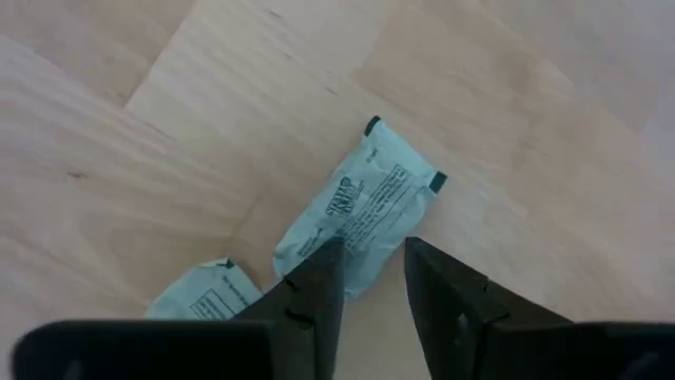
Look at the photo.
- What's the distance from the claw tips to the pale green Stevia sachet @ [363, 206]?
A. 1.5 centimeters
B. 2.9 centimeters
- A
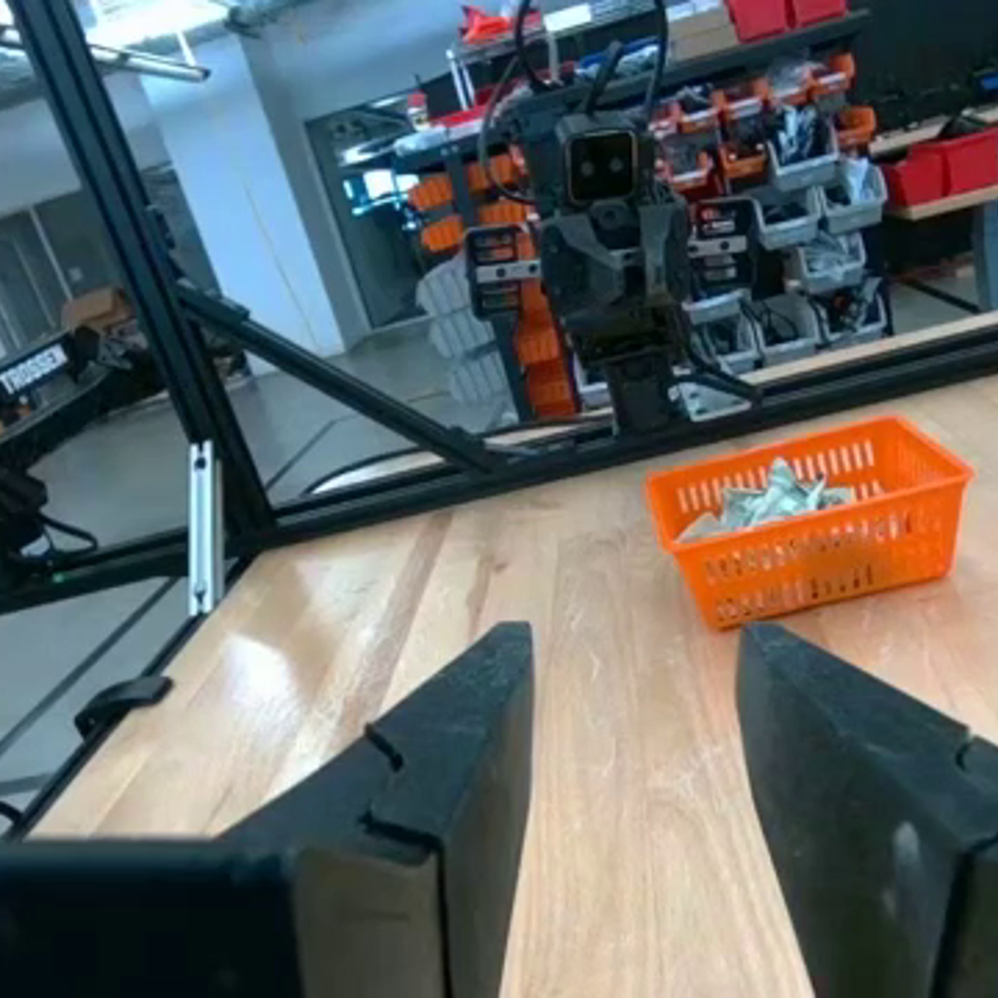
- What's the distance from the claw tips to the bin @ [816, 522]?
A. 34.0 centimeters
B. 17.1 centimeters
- A
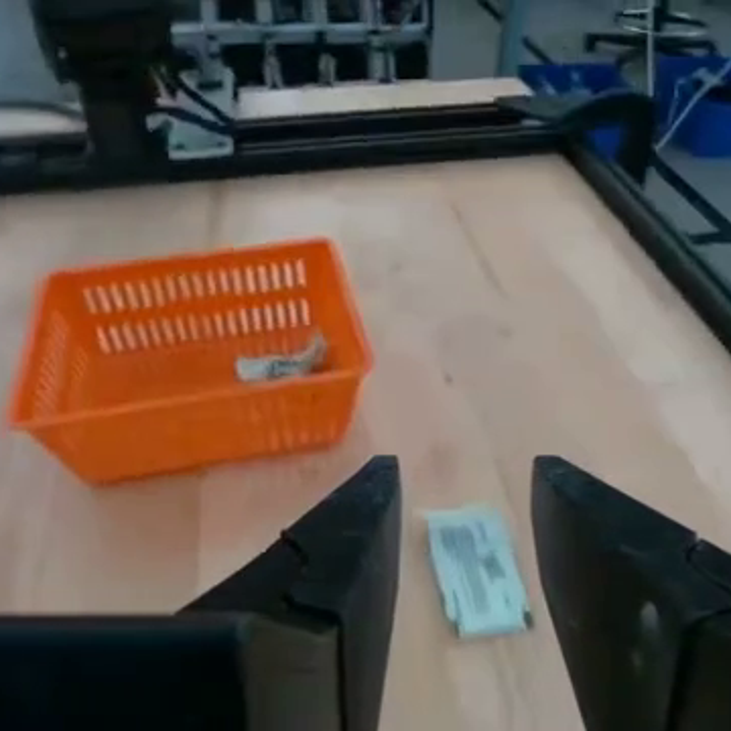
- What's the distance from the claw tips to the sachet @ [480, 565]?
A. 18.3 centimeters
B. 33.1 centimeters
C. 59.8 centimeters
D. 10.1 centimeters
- A
